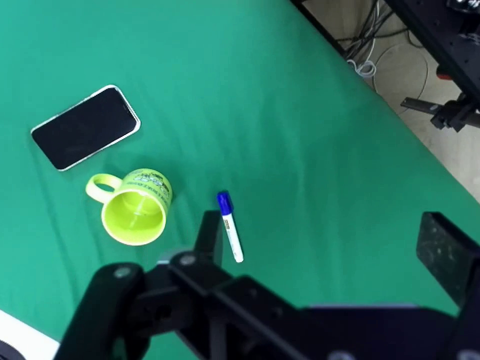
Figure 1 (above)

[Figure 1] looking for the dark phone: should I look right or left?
Left.
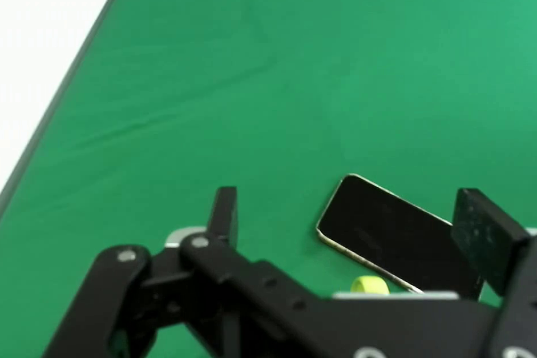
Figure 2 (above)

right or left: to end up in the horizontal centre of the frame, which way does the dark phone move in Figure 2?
Left.
